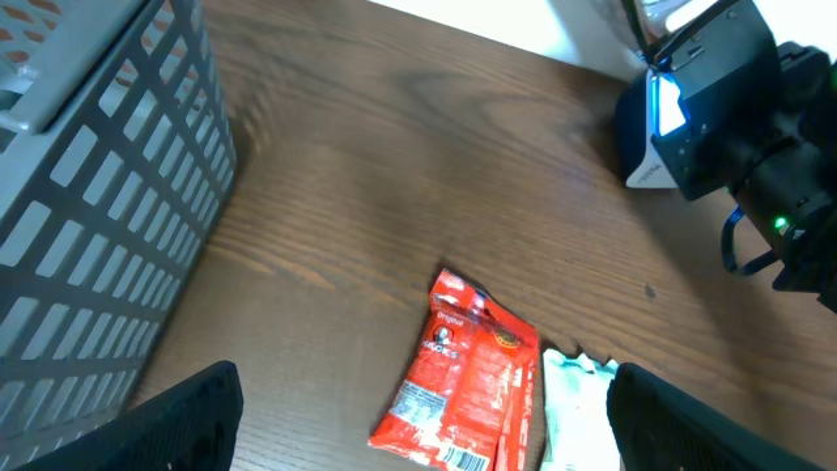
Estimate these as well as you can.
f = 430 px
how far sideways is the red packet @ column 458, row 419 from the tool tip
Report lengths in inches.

The lateral shift required before the jaws line up with the red packet @ column 458, row 419 is 1.2 inches right.

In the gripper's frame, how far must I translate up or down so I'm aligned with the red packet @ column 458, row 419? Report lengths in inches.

The up/down move of the end effector in its own frame that lines it up with the red packet @ column 458, row 419 is 8.8 inches down.

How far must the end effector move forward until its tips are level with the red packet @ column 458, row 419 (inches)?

The along-axis distance from the fingertips to the red packet @ column 458, row 419 works out to 7.2 inches.

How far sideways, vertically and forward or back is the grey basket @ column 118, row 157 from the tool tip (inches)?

For the tool tip to get to the grey basket @ column 118, row 157, move it 5.7 inches left, 0.7 inches up and 4.9 inches forward.

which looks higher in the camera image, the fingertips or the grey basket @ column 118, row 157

In the camera image, the grey basket @ column 118, row 157 appears higher than the fingertips.

